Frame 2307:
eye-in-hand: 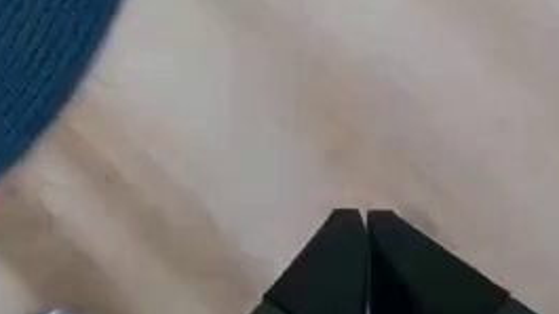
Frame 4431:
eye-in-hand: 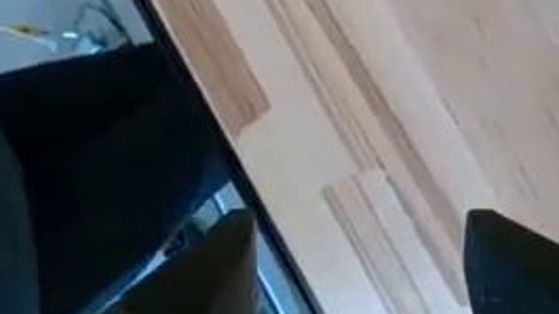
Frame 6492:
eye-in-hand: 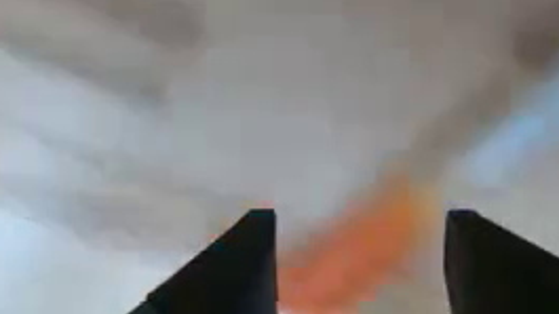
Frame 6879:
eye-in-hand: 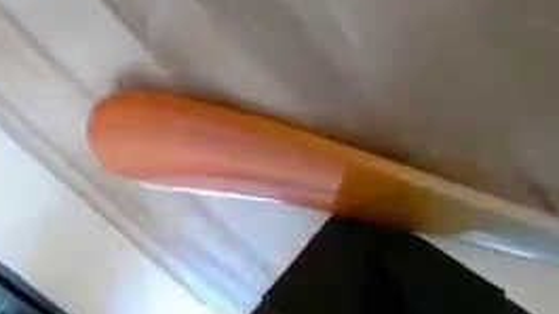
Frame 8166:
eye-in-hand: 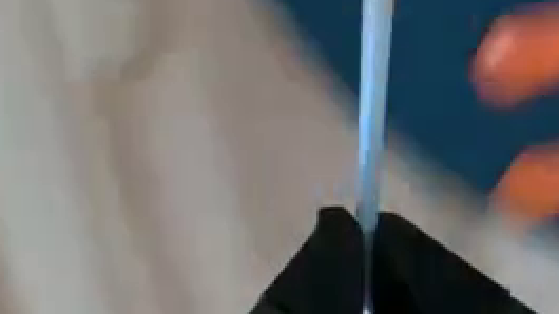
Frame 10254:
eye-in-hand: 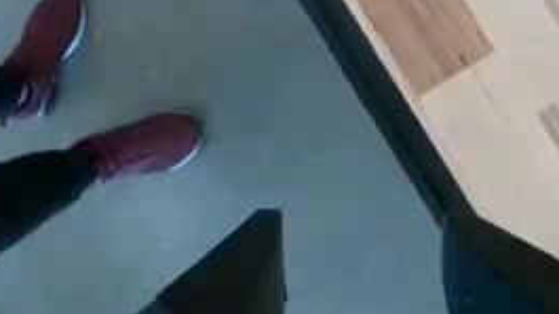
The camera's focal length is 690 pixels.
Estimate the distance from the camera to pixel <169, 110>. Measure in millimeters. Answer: It's 1269 mm away.
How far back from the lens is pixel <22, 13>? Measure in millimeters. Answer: I'd say 1350 mm.
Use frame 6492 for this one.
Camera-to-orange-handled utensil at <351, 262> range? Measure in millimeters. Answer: It's roughly 157 mm from the lens.
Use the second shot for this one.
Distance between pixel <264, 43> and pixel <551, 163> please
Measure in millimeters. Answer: roughly 121 mm
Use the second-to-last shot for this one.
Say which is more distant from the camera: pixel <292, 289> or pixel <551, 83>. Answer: My answer is pixel <551, 83>.
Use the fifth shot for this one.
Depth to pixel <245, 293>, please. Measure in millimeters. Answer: 256 mm, roughly.
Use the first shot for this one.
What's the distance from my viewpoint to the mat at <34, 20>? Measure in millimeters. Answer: 261 mm or so.
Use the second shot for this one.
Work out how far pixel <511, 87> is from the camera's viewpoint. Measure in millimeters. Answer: Estimated at 176 mm.
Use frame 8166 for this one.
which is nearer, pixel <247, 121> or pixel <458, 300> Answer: It looks like pixel <458, 300> is nearer.
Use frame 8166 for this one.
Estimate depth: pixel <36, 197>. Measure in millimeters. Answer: Depth: 259 mm.
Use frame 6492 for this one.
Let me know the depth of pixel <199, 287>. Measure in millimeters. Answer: 77 mm from the camera.
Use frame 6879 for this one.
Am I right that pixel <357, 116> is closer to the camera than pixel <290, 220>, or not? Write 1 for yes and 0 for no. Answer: 1
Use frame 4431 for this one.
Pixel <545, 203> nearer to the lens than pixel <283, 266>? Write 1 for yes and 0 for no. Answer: 1
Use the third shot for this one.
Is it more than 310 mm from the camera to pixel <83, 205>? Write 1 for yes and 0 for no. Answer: 0
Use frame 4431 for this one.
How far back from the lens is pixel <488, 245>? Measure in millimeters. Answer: 93 mm, roughly.
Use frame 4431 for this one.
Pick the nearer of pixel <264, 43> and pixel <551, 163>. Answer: I'd say pixel <551, 163>.
